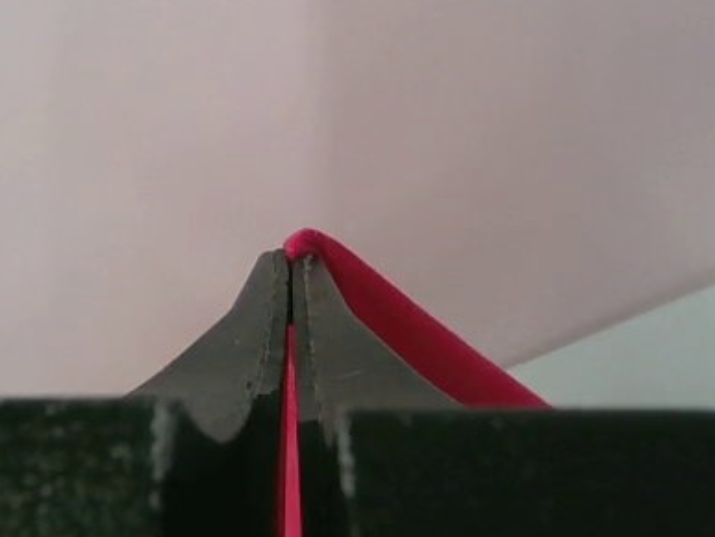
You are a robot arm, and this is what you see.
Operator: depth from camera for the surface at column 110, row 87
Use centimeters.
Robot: It's 57.7 cm away.
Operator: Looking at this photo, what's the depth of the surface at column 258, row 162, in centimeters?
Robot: Somewhere near 63.1 cm.
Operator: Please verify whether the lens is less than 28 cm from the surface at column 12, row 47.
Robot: no
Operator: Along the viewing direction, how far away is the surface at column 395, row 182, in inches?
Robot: Its depth is about 25.4 in.
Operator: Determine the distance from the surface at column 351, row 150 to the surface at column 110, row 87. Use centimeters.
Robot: About 21.6 cm apart.
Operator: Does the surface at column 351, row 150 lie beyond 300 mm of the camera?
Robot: yes
